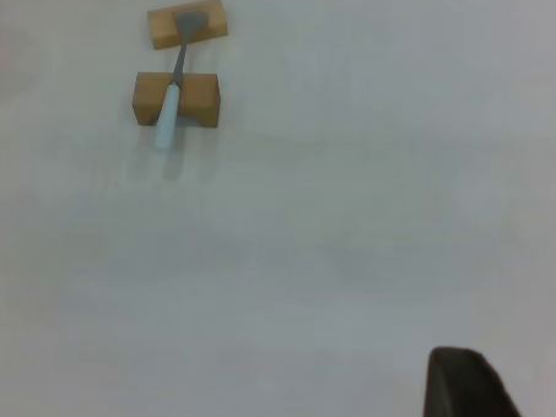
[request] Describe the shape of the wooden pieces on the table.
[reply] They are rectangular blocks.
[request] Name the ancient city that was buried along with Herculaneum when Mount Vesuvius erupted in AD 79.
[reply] Pompeii
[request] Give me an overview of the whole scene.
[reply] A utensil with a pale blue handle and a grey head rests across two brown wooden blocks on a pale, smooth surface. They are near the top left, and most of the surface is empty. A dark object, probably part of the gripper, pokes in at the bottom right.
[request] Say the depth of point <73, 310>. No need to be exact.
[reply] 50 cm
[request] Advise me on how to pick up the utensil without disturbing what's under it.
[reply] Grip it gently by its handle and lift it straight up so that its supports don't shift or tip.
